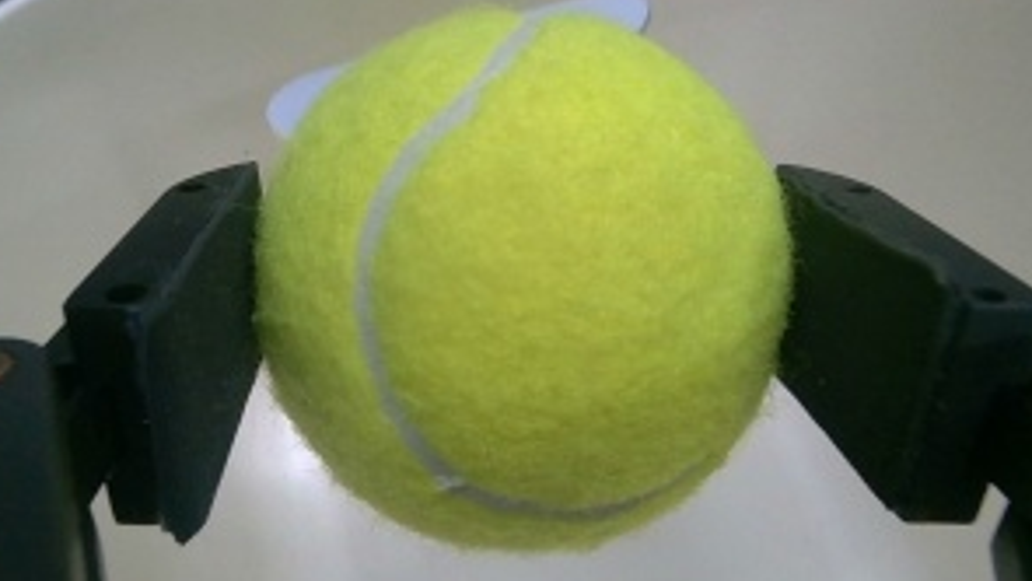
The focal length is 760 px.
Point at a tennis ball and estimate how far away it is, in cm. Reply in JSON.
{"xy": [519, 274], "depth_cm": 8.4}
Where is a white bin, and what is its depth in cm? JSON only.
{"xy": [949, 22], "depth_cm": 13.5}
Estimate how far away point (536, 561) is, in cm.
21.5
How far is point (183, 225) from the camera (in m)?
0.09
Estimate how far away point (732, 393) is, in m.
0.09
